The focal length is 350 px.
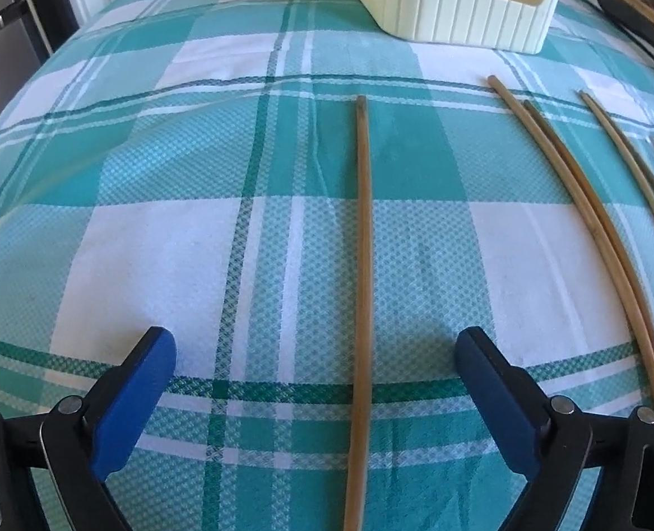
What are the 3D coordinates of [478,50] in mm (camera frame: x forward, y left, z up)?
(215, -122, 165)

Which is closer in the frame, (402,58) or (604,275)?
(604,275)

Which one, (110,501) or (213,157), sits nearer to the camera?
(110,501)

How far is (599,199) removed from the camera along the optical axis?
141 millimetres

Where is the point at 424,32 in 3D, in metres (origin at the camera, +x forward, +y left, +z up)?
(0.208, -0.075, 0.170)

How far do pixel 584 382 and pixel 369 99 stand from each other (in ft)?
0.577

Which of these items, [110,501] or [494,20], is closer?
[110,501]

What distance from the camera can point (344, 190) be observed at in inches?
5.69

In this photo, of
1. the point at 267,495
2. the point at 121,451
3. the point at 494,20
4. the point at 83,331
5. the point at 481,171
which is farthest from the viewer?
the point at 494,20

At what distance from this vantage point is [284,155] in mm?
154

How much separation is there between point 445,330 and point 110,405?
10.7 cm

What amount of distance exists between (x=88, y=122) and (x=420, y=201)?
0.207m

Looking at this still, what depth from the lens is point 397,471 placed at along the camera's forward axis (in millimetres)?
94

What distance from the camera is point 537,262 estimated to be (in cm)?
12.9

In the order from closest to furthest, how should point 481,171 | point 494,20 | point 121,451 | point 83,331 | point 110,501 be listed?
point 110,501 < point 121,451 < point 83,331 < point 481,171 < point 494,20

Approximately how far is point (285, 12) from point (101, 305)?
0.272m

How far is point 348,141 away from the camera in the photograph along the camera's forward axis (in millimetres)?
159

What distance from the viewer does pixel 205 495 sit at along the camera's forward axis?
88 mm

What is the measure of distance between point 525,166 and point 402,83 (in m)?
0.088

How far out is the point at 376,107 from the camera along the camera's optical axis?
17.3cm

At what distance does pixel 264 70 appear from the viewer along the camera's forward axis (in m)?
0.190

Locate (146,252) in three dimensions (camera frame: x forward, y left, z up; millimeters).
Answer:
(129, 74, 4)

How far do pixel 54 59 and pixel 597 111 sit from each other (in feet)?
1.694
